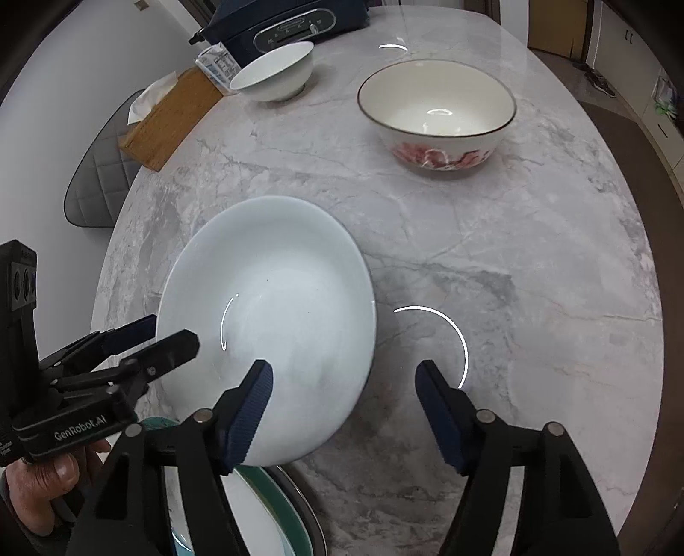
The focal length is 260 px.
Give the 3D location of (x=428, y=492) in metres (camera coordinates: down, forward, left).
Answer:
(0.121, 0.122, -0.051)

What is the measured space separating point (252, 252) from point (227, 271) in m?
0.02

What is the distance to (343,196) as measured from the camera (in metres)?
0.19

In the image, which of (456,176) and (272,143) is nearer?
(456,176)

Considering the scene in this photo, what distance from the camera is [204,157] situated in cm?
27.6

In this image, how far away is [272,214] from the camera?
14.5 centimetres

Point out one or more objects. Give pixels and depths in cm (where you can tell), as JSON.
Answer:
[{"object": "plate", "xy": [265, 513]}, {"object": "dark appliance", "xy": [290, 21]}, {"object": "small white bowl", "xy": [273, 72]}, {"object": "floral bowl", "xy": [435, 115], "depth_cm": 18.5}, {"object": "grey chair", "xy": [98, 180]}]

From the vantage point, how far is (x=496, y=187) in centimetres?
15.6

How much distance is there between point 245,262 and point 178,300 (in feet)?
0.17

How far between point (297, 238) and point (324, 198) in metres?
0.06

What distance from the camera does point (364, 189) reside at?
7.35 inches

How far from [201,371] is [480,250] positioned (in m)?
0.20

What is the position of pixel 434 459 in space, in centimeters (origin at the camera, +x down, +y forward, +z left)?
(9.7, 12.8, -5.3)

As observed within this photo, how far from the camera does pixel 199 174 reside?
0.27 m

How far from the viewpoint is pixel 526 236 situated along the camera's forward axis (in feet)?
0.47

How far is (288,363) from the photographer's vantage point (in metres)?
0.16

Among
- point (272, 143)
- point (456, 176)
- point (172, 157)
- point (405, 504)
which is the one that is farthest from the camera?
point (172, 157)

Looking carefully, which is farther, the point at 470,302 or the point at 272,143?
the point at 272,143
